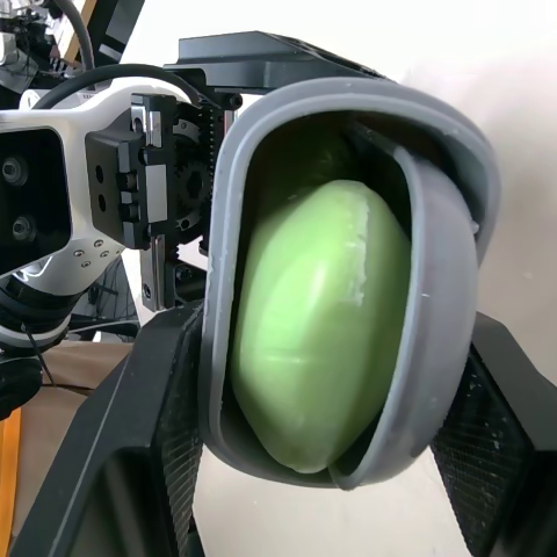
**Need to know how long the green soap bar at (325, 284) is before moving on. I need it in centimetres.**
4.5 centimetres

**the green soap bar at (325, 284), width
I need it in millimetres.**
23 millimetres

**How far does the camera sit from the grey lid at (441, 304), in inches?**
2.3 inches

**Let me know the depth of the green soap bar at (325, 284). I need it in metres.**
0.060 metres

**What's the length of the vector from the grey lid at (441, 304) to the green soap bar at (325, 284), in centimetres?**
1.5 centimetres

